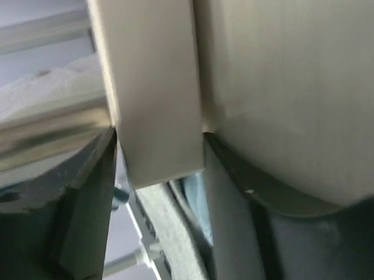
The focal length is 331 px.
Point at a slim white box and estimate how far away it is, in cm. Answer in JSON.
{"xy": [147, 58], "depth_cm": 11.9}
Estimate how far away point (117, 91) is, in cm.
12.1
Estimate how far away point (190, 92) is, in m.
0.125
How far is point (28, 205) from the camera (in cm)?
6.6
